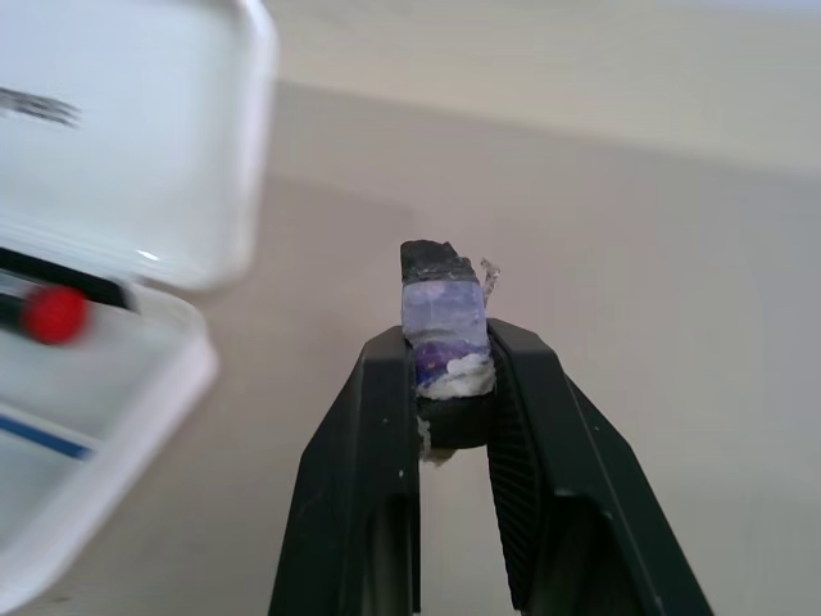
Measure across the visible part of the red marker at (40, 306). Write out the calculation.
Real span: about 1.8 cm
Edge pixels: (33, 337), (46, 284)
Span in the image = sqrt((46 - 33)^2 + (337 - 284)^2) = 55 px
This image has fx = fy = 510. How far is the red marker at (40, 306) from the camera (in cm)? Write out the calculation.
Depth = focal length * real span / span in the image = 510 * 1.8 / 55 = 16.7 cm
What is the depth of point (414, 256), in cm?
10.1
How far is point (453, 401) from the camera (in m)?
0.078
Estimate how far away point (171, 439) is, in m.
0.140
